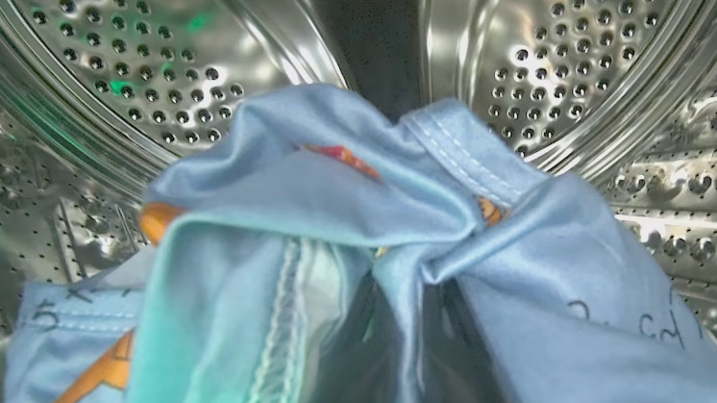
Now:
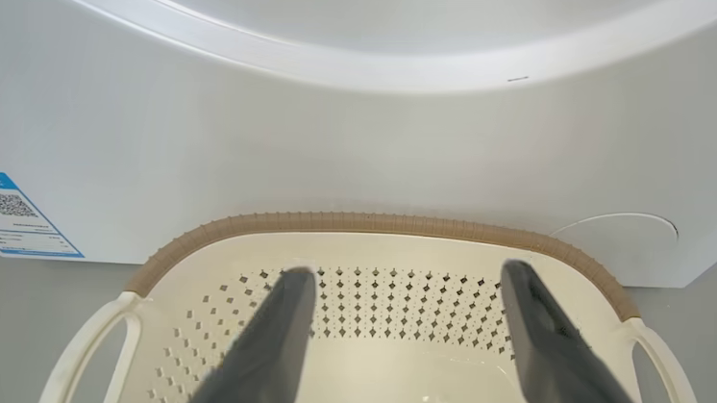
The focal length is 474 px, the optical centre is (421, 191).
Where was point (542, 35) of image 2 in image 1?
out of view
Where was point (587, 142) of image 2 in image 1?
out of view
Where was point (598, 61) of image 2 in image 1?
out of view
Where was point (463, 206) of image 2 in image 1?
out of view
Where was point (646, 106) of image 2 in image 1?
out of view
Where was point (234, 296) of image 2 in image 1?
out of view
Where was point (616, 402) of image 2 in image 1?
on the gripper
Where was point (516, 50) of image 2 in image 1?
out of view
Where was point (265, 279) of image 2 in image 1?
out of view
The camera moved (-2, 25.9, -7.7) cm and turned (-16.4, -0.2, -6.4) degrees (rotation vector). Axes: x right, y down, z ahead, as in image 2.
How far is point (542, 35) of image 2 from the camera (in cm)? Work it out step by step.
Same point in image 1: out of view, so can't triangulate
Estimated depth: about 23.0 cm
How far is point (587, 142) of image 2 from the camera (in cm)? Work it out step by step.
Same point in image 1: out of view, so can't triangulate
Estimated depth: about 27.3 cm
